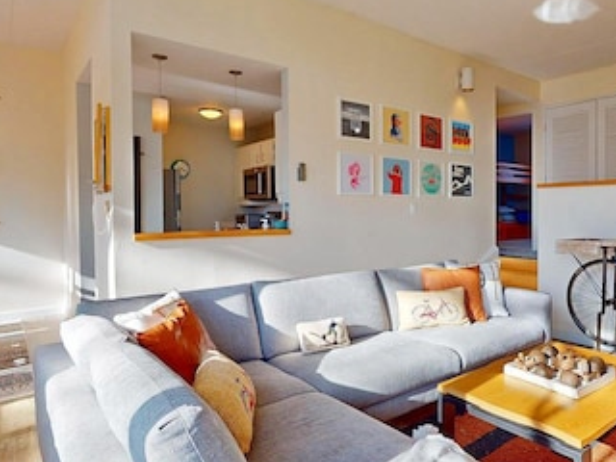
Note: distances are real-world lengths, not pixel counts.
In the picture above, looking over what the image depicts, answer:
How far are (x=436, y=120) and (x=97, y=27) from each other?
3.05 metres

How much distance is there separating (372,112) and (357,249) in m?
1.29

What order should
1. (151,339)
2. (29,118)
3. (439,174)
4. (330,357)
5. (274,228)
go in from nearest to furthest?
(151,339)
(330,357)
(274,228)
(439,174)
(29,118)

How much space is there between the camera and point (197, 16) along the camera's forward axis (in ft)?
11.6

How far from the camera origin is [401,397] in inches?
92.9

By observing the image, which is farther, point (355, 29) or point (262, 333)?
point (355, 29)

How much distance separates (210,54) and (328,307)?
84.0 inches

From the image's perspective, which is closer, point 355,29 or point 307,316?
point 307,316

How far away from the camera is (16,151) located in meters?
5.75

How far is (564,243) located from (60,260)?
5.31m

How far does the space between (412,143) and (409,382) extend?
9.53ft

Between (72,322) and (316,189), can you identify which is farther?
(316,189)

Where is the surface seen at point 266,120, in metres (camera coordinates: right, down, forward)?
(-0.57, -1.77, 7.81)

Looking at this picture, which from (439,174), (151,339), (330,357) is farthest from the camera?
(439,174)

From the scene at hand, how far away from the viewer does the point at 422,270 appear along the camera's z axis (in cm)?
327

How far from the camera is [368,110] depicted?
4.40 m

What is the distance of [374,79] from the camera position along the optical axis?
14.5ft

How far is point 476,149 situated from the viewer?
515 cm

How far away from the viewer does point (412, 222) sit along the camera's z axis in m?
4.75

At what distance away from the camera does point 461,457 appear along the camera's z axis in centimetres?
122

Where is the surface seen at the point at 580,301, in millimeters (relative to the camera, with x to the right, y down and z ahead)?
(2360, 612, 3777)

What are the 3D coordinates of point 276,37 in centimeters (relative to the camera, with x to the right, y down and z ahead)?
(-22, -155, 388)

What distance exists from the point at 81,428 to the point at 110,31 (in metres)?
2.59
